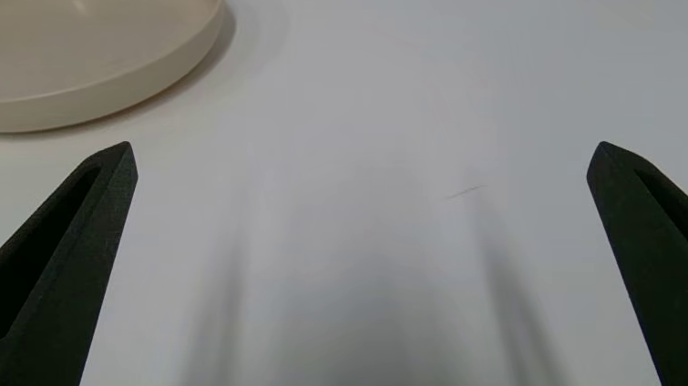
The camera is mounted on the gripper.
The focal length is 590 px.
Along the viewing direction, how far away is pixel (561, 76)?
approximately 13.4 inches

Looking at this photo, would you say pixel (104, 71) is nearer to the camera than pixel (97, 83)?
no

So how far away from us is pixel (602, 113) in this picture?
approximately 12.2 inches

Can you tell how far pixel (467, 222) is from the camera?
approximately 9.8 inches

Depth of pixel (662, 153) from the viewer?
approximately 11.2 inches

